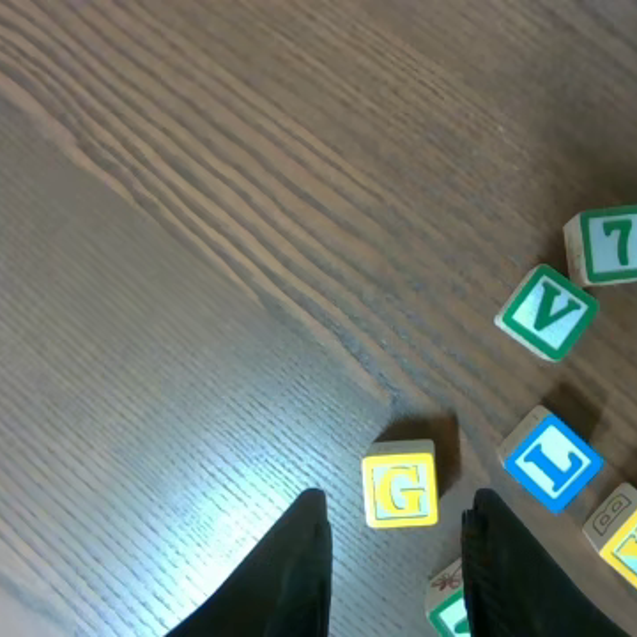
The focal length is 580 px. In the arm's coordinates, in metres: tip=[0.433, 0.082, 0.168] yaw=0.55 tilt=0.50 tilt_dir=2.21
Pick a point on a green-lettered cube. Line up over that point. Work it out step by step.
Green-lettered cube: pixel (547, 315)
Spot straight below the gripper: (408, 407)
Offset right in the image ≈ 0.057 m
Offset up in the image ≈ 0.041 m
Image right, in the arm's axes = (cos(yaw), sin(yaw)) = (cos(0.55), sin(0.55)) = (0.853, 0.523)
Image up, in the arm's axes = (-sin(yaw), cos(yaw)) = (-0.523, 0.853)
Move = offset right * image right + offset up * image up = 0.057 * (0.853, 0.523) + 0.041 * (-0.523, 0.853) = (0.027, 0.065) m
Target = tip + move = (0.433, 0.082) + (0.027, 0.065) = (0.460, 0.147) m
Length of the move = sqrt(0.027^2 + 0.065^2) = 0.070 m
Lined up before the move (within 0.02 m)? 0.070 >= 0.02, so no
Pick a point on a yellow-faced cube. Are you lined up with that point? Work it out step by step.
Yellow-faced cube: pixel (397, 466)
Spot straight below the gripper: (408, 407)
Offset right in the image ≈ -0.004 m
Offset up in the image ≈ -0.021 m
Image right, in the arm's axes = (cos(yaw), sin(yaw)) = (cos(0.55), sin(0.55)) = (0.853, 0.523)
Image up, in the arm's axes = (-sin(yaw), cos(yaw)) = (-0.523, 0.853)
Move = offset right * image right + offset up * image up = -0.004 * (0.853, 0.523) + (-0.021) * (-0.523, 0.853) = (0.008, -0.020) m
Target = tip + move = (0.433, 0.082) + (0.008, -0.020) = (0.441, 0.062) m
Length of the move = sqrt(0.008^2 + (-0.020)^2) = 0.022 m
Lined up (within 0.02 m)? 0.022 >= 0.02, so no
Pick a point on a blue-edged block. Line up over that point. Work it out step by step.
Blue-edged block: pixel (551, 460)
Spot straight below the gripper: (408, 407)
Offset right in the image ≈ 0.060 m
Offset up in the image ≈ -0.018 m
Image right, in the arm's axes = (cos(yaw), sin(yaw)) = (cos(0.55), sin(0.55)) = (0.853, 0.523)
Image up, in the arm's axes = (-sin(yaw), cos(yaw)) = (-0.523, 0.853)
Move = offset right * image right + offset up * image up = 0.060 * (0.853, 0.523) + (-0.018) * (-0.523, 0.853) = (0.061, 0.016) m
Target = tip + move = (0.433, 0.082) + (0.061, 0.016) = (0.494, 0.098) m
Length of the move = sqrt(0.061^2 + 0.016^2) = 0.063 m
Lined up before the move (within 0.02 m)? 0.063 >= 0.02, so no
